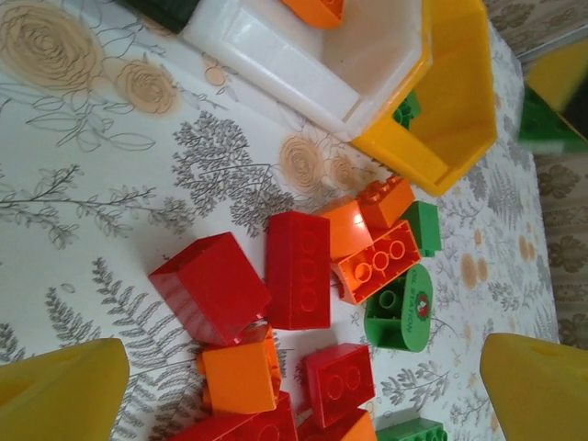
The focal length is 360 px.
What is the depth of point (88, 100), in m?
0.16
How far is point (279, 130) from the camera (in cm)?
23.3
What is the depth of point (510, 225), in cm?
52.1
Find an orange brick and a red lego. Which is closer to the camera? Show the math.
Orange brick: pixel (243, 377), depth ≈ 16.0 cm
Red lego: pixel (299, 248), depth ≈ 19.8 cm
Compare the depths: 16.0 < 19.8
Closer to the camera: orange brick
